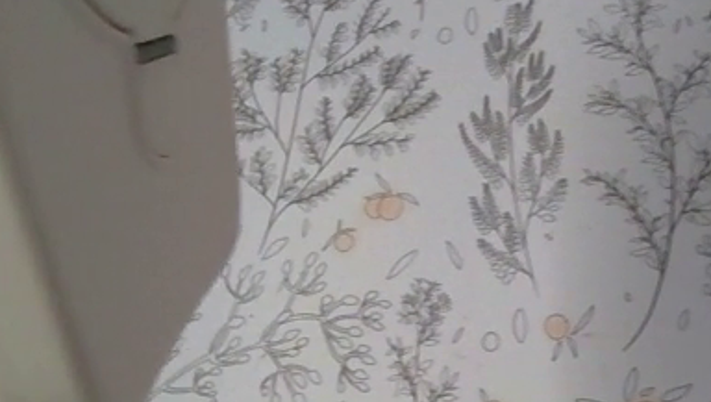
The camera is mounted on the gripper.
(1) Which sits further from the lens, the surface at x=182, y=317 or the surface at x=278, y=308? Tell me briefly.
Solution: The surface at x=278, y=308, by depth.
(2) Which sits further from the lens, the surface at x=671, y=228 or the surface at x=58, y=71? Tell me briefly.
Solution: The surface at x=671, y=228, by depth.
(3) Which sits further from the lens, the surface at x=571, y=147 or the surface at x=104, y=145? Tell me briefly.
Solution: The surface at x=571, y=147, by depth.
(4) Camera distance of the surface at x=56, y=45 in millimetres? Answer in a sentence.
Solution: The camera is 96 mm from the surface at x=56, y=45.
